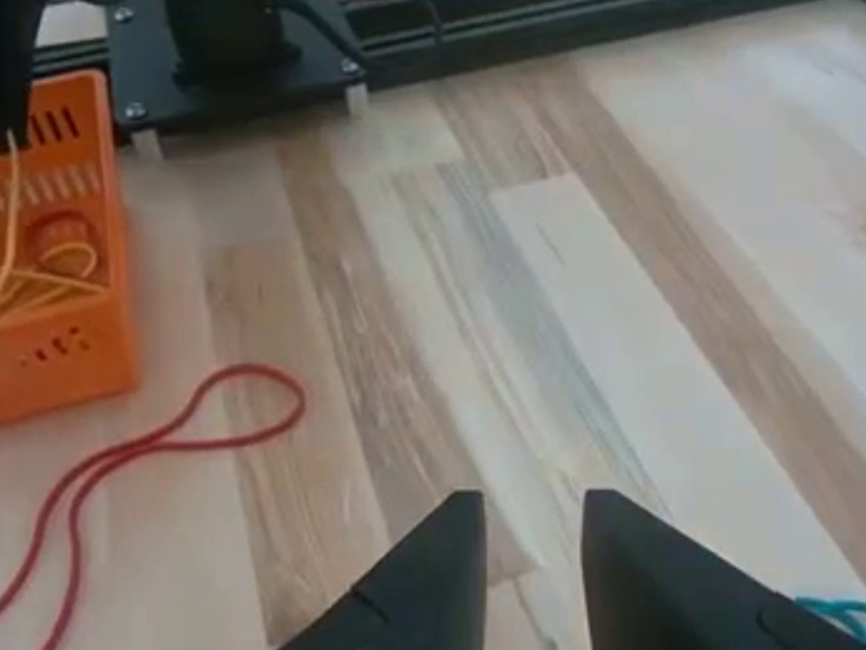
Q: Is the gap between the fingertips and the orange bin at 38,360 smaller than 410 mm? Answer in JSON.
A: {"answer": true}
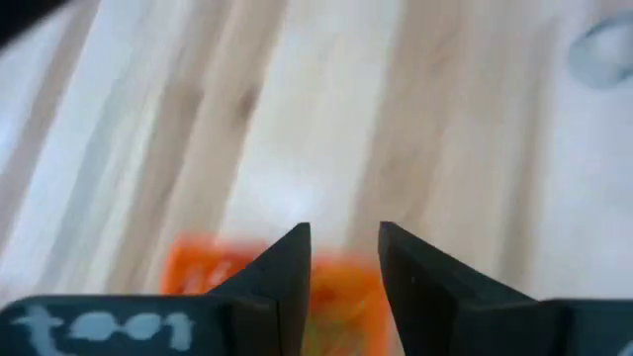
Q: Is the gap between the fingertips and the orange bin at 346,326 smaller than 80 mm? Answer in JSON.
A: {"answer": false}
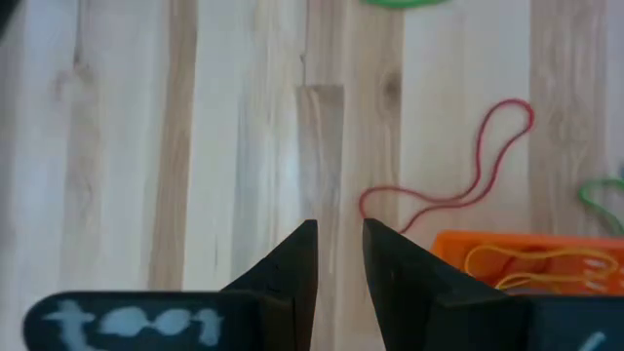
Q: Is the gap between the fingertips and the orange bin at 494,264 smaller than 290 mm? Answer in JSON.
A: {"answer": true}
